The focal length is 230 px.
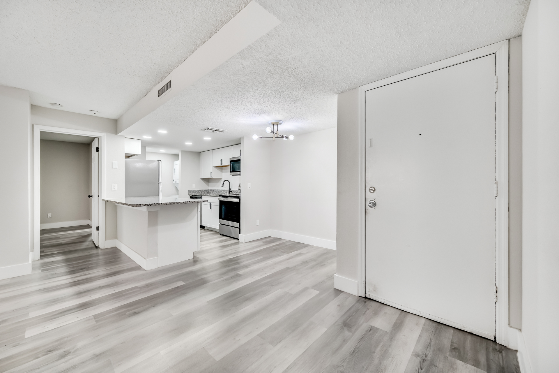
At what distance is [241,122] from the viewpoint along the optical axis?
12.1 feet

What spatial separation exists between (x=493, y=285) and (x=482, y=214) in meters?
0.51

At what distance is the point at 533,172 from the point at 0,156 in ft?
16.6

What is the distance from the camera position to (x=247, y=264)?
131 inches

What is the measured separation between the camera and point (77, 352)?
61.5 inches

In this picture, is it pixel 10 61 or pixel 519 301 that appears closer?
pixel 519 301

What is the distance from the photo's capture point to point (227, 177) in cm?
631

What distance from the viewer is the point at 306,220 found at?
4.54 meters

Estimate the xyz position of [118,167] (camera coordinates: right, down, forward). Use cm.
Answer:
(-302, -36, 430)

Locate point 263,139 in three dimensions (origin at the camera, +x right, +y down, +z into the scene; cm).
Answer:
(-34, -101, 497)

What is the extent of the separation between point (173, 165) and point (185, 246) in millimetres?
5733

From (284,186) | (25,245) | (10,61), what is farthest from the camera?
(284,186)

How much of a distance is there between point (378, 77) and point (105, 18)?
2283 millimetres

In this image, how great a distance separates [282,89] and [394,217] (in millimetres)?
1717

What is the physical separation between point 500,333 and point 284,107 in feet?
9.61

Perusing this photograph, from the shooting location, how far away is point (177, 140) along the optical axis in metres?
5.08

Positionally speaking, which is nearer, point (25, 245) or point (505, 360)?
point (505, 360)

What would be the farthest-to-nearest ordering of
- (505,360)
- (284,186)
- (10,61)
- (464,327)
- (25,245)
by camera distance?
(284,186), (25,245), (10,61), (464,327), (505,360)

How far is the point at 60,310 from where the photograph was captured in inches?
82.4

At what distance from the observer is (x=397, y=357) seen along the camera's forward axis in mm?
1532

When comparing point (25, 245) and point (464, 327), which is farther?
point (25, 245)

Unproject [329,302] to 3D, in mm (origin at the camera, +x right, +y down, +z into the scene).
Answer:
(495, 1140, 2256)

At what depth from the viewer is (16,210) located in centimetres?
291
